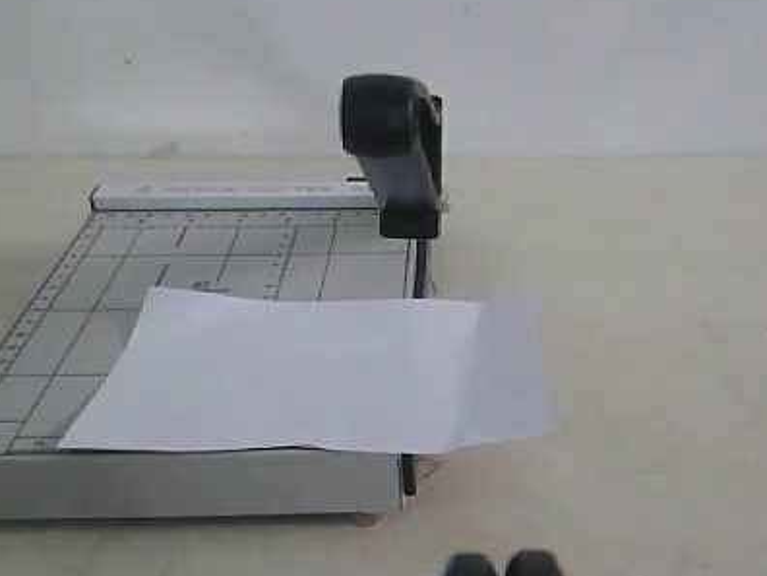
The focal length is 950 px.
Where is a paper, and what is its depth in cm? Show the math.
Pixel: (215, 371)
Edges: (115, 368), (545, 380)
Size in the image = sqrt((545 - 115)^2 + (380 - 368)^2) = 430 px
Physical size ≈ 18.0 cm
Distance from the camera = focal length * physical size / size in the image = 950 * 18.0 / 430 = 39.8 cm
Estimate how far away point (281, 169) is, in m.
0.656
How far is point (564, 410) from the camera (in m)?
0.441
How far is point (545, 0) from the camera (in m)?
0.614
